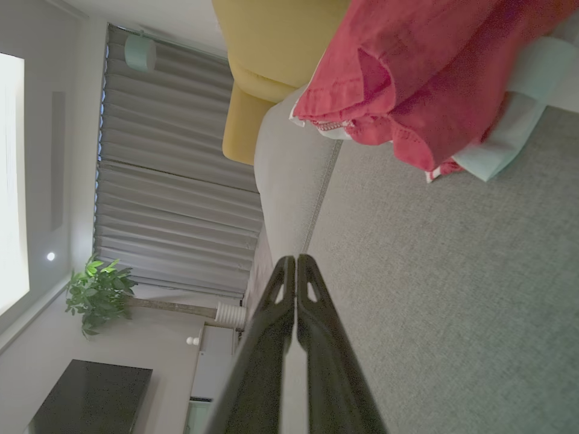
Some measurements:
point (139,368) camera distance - 264 centimetres.
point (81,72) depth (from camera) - 316 centimetres.
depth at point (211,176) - 369 centimetres.
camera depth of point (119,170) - 355 centimetres.
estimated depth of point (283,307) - 8 centimetres.
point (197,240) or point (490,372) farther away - Point (197,240).
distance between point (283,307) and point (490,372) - 11 centimetres.
